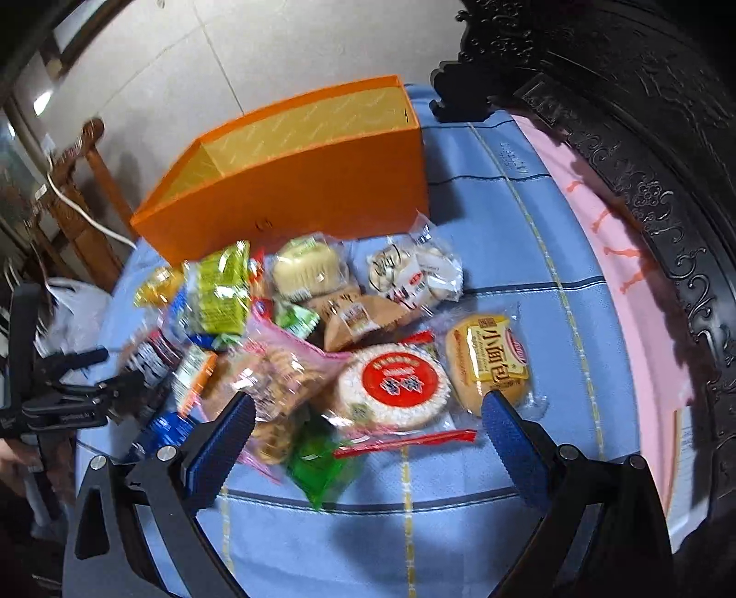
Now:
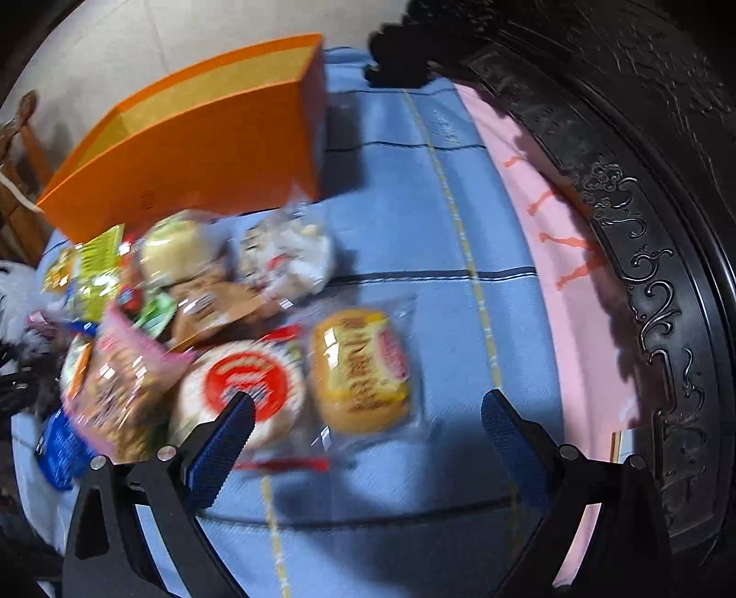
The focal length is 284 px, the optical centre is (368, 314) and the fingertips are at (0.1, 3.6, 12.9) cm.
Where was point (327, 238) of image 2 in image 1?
[455, 258]
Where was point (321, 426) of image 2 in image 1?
[462, 408]
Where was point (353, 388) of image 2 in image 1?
[493, 372]
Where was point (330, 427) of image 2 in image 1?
[473, 406]
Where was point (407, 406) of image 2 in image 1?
[527, 386]
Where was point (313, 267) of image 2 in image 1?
[446, 281]
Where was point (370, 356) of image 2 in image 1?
[502, 347]
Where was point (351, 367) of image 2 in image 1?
[489, 356]
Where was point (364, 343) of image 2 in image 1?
[496, 337]
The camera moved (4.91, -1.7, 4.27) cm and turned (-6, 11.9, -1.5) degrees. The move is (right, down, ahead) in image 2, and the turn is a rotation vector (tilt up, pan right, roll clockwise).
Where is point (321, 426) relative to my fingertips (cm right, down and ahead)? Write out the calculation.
Same point in image 1: (462, 408)
Lens distortion: too large to triangulate
Depth ≈ 15.0 cm
Right of the camera ≈ -2.7 cm
Down from the camera ≈ 6.3 cm
From the fingertips = (right, down, depth) − fingertips = (-2.7, 6.3, 15.0) − (0.1, 3.6, 12.9) = (-2.8, 2.7, 2.1) cm
Is that point where the fingertips would close? no
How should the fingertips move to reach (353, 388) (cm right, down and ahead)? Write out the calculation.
Same point in image 1: (493, 372)
Lens distortion: too large to triangulate
Depth ≈ 13.8 cm
Right of the camera = (x − centre x) × depth ÷ focal length = (353 − 368) × 13.8 ÷ 284 = -0.7 cm
Down from the camera = (y − centre y) × depth ÷ focal length = (388 − 314) × 13.8 ÷ 284 = 3.6 cm
From the fingertips = (right, down, depth) − fingertips = (-0.7, 3.6, 13.8) − (0.1, 3.6, 12.9) = (-0.8, 0.0, 0.9) cm
Is that point where the fingertips would close? maybe
